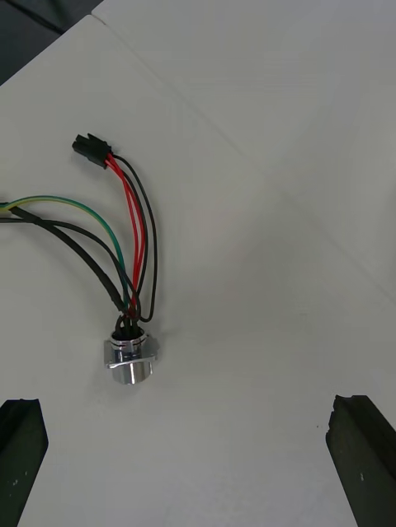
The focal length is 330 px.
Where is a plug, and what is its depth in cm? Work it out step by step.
Location: (91, 151)
Edge pixels: (75, 138), (107, 156)
Span in the image = √((107 - 75)² + (156 - 138)²) = 37 px
True span ≈ 2.6 cm
Depth = focal length × true span / span in the image = 330 × 2.6 / 37 = 23.2 cm
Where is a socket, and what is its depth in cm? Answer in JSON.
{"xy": [130, 362], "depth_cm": 19.8}
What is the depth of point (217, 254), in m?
0.233
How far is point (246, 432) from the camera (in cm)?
22.5
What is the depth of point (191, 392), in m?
0.222
